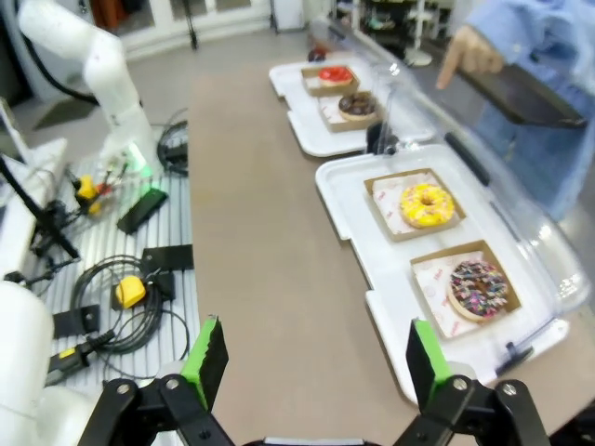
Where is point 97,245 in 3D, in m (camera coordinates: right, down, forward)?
(-0.510, 0.038, 0.751)

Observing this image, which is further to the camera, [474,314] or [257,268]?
[257,268]

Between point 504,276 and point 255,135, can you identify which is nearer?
point 504,276

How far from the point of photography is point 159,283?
0.656 meters

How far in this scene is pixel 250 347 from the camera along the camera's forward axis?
0.441 metres

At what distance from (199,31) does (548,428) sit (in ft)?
15.044

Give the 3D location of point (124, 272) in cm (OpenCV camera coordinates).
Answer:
(-39.2, 9.5, 68.7)

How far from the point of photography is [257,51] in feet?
10.547

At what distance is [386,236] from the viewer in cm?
53.5

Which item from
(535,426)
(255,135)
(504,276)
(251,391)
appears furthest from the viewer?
(255,135)

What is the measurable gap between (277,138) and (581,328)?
2.338 ft

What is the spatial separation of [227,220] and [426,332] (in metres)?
0.504

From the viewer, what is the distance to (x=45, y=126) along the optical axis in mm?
2683

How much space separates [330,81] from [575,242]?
172.3 cm

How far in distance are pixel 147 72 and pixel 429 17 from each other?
3.038 meters

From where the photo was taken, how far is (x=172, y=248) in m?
0.718

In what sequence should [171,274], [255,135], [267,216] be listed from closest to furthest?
[267,216] → [171,274] → [255,135]

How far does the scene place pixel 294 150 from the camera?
699 mm

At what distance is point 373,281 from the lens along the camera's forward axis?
19.04 inches

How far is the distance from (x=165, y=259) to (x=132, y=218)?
0.583ft

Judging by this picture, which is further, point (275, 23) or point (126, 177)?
point (275, 23)

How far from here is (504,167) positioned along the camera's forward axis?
383mm

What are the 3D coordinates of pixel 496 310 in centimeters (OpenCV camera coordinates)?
(27.9, 11.2, 40.5)
